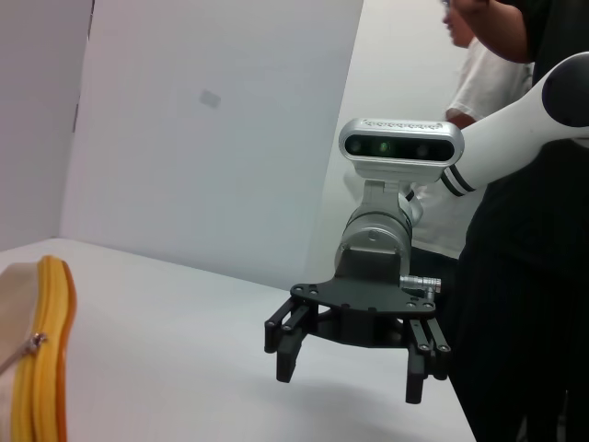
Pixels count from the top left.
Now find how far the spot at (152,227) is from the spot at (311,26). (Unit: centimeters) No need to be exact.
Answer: 40
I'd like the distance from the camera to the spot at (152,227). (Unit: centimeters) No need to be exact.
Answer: 90
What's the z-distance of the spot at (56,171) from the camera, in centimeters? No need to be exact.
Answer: 86
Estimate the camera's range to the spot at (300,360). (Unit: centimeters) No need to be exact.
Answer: 59
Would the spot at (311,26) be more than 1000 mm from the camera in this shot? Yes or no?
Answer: no
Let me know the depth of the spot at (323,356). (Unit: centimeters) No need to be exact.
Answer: 61
